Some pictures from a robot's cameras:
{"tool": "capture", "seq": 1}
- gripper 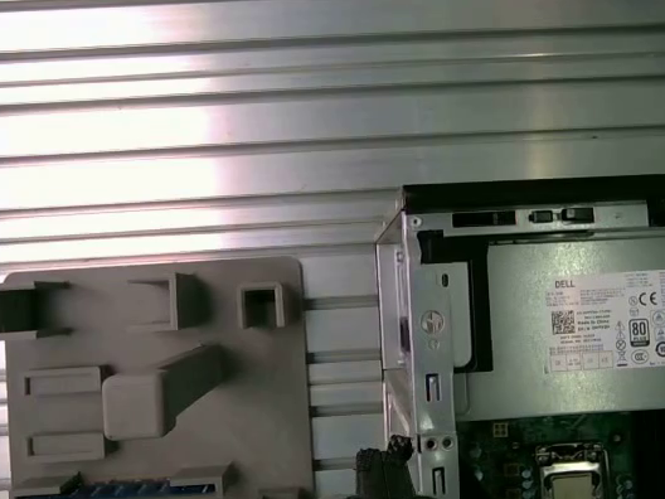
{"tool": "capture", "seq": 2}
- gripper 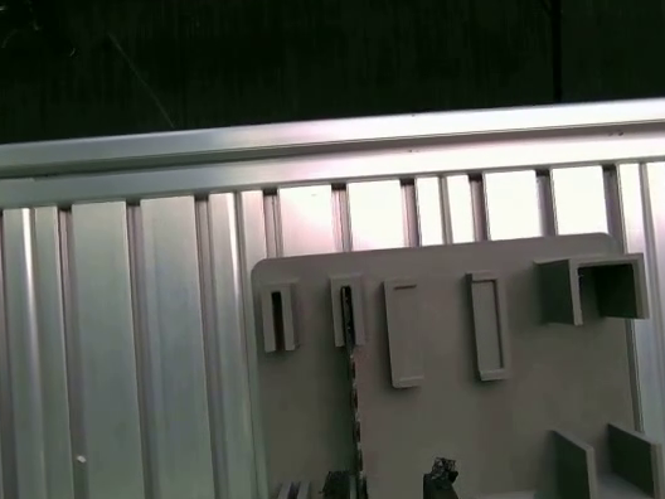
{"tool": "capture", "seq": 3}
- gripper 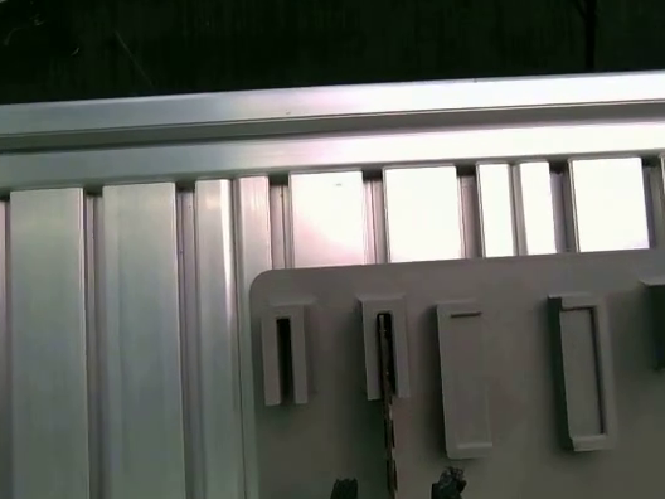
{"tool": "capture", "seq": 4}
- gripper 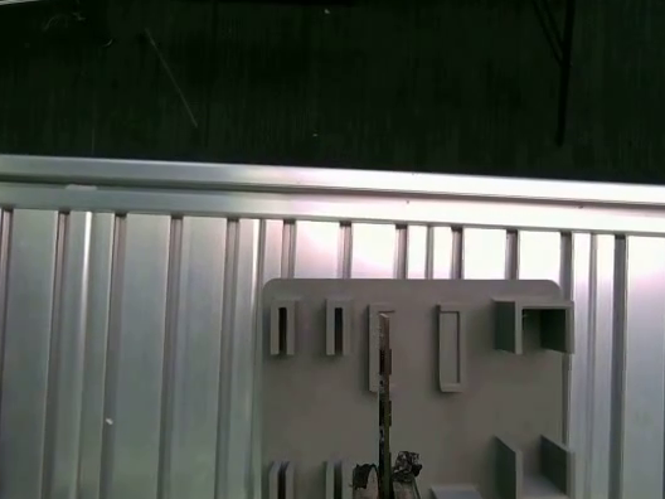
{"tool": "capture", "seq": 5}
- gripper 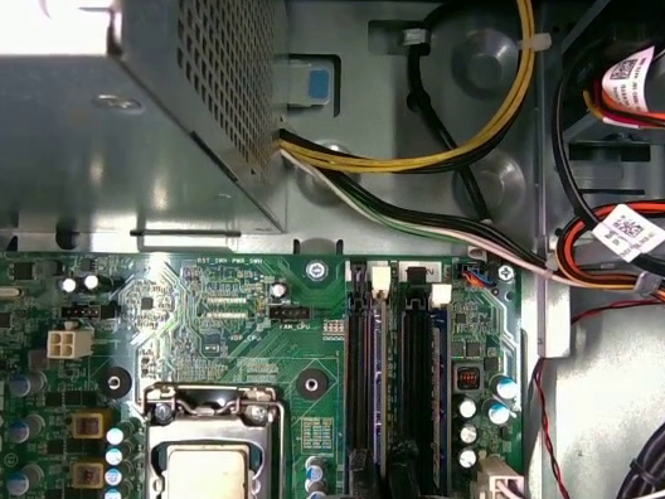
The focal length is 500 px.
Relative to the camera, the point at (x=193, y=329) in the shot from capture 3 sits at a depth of 20.6 centimeters.
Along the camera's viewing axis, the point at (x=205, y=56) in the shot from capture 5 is 8.8 centimeters out.
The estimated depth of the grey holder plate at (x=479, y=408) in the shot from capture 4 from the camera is 33.4 centimeters.
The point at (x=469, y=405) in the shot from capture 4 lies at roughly 33.4 centimeters from the camera.
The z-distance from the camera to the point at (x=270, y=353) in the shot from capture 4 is 31.7 centimeters.
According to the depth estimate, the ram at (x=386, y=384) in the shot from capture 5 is 17.2 centimeters from the camera.
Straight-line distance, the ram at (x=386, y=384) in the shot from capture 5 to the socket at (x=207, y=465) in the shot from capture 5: 7.3 centimeters.
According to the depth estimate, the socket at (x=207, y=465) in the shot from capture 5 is 18.0 centimeters from the camera.
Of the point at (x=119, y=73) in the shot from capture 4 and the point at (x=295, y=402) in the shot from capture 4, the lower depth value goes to the point at (x=295, y=402) in the shot from capture 4.
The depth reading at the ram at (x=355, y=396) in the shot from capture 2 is 26.5 centimeters.
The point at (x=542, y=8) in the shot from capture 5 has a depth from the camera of 20.3 centimeters.
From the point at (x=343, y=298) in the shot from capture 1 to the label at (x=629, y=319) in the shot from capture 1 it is 20.2 centimeters.
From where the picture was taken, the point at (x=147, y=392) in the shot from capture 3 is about 20.3 centimeters away.
